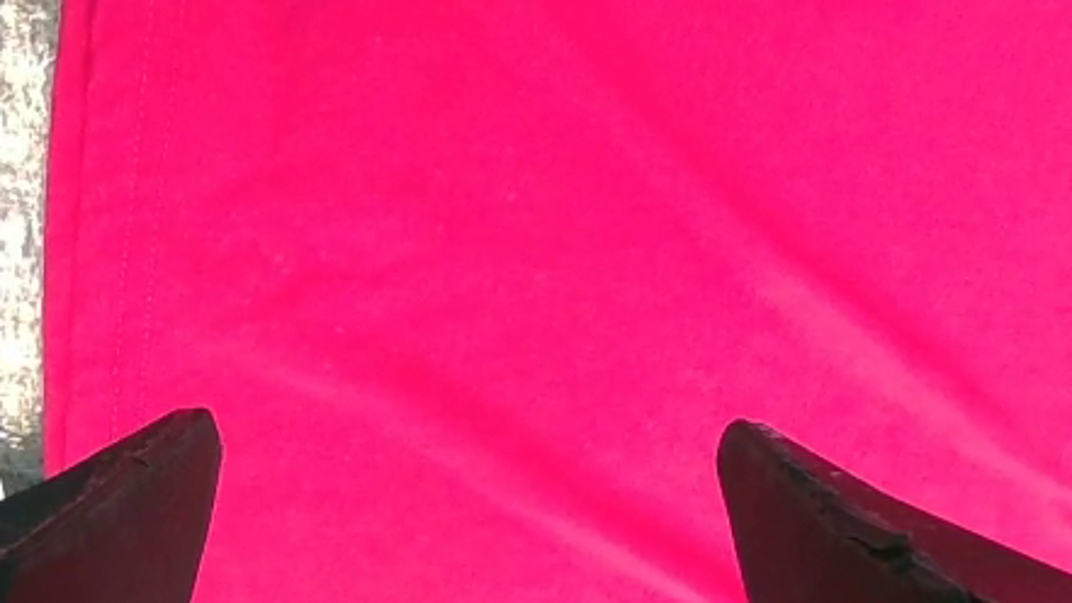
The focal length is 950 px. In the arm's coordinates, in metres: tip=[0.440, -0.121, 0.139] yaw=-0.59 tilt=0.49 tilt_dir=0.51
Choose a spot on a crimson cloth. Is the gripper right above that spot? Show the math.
Crimson cloth: pixel (509, 149)
Going straight down, the gripper lands at: (367, 200)
Error right in the picture ≈ 0.039 m
Error up in the picture ≈ 0.012 m
Picture right, in the arm's axes = (cos(yaw), sin(yaw)) = (cos(-0.59), sin(-0.59)) = (0.831, -0.556)
Picture up, in the arm's axes = (-sin(yaw), cos(yaw)) = (0.556, 0.831)
Move = error right * picture right + error up * picture up = 0.039 * (0.831, -0.556) + 0.012 * (0.556, 0.831) = (0.039, -0.012) m
Target = tip + move = (0.440, -0.121) + (0.039, -0.012) = (0.479, -0.133) m
Distance to move = sqrt(0.039^2 + (-0.012)^2) = 0.041 m
Lined up (within 0.02 m)? 0.041 >= 0.02, so no
